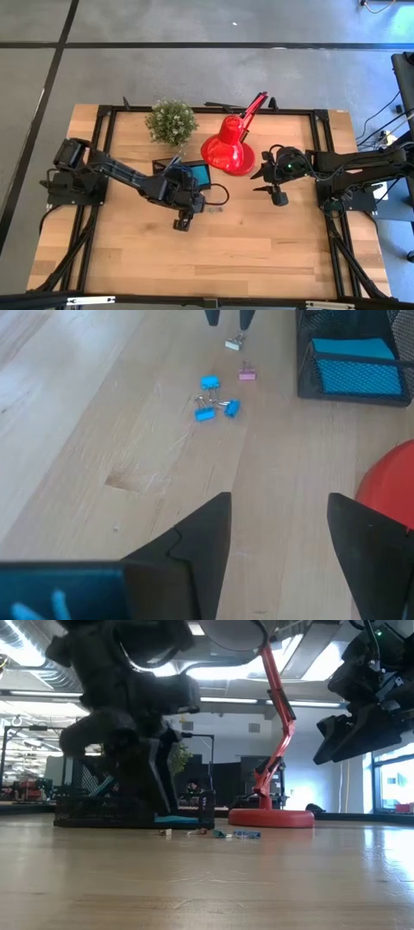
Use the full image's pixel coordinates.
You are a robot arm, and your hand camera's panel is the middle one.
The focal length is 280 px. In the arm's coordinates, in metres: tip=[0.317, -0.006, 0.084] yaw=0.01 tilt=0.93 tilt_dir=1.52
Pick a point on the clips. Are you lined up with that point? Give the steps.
Clips: at (206, 414)
Going straight down, the gripper lands at: (252, 567)
Offset right in the image ≈ -0.040 m
Offset up in the image ≈ 0.123 m
Image right, in the arm's axes = (cos(yaw), sin(yaw)) = (cos(0.01), sin(0.01)) = (1.000, 0.010)
Image up, in the arm's axes = (-sin(yaw), cos(yaw)) = (-0.010, 1.000)
Move = offset right × image right + offset up × image up = -0.040 × (1.000, 0.010) + 0.123 × (-0.010, 1.000) = (-0.041, 0.123) m
Goal = tip + move = (0.317, -0.006) + (-0.041, 0.123) = (0.276, 0.117) m
Distance to move = √((-0.041)² + 0.123²) = 0.130 m
Lined up (within 0.02 m)? 0.130 ≥ 0.02, so no
